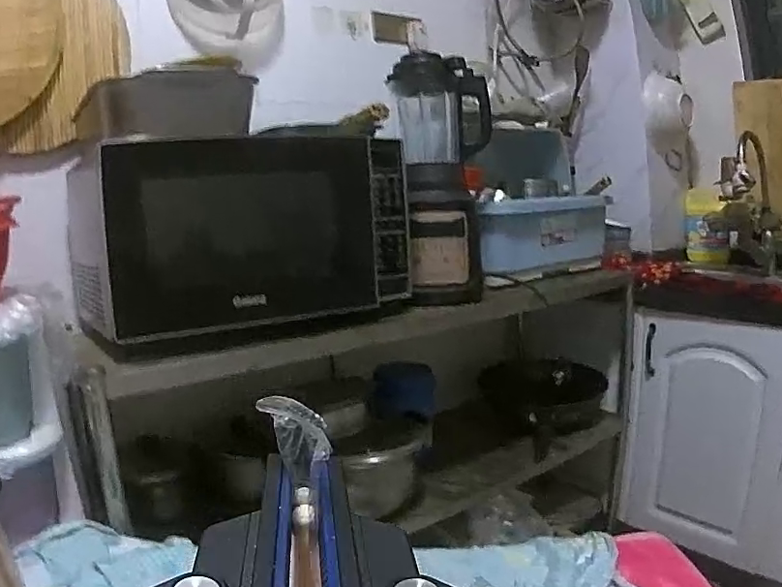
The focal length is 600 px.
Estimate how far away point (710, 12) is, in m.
1.301
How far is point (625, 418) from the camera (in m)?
1.284
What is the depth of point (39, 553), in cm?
63.2
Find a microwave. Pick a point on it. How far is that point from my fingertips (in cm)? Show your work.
Where the fingertips would meet: pixel (307, 493), depth ≈ 12.9 cm
Microwave: pixel (192, 236), depth ≈ 75.3 cm
Ahead = object depth - fingertip depth = 75.3 - 12.9 = 62.4 cm
Right of the fingertips ≈ -14.3 cm
Down from the fingertips ≈ -15.6 cm
Total distance = sqrt(ahead^2 + right^2 + down^2) = sqrt(62.4^2 + (-14.3)^2 + (-15.6)^2) = 65.9 cm
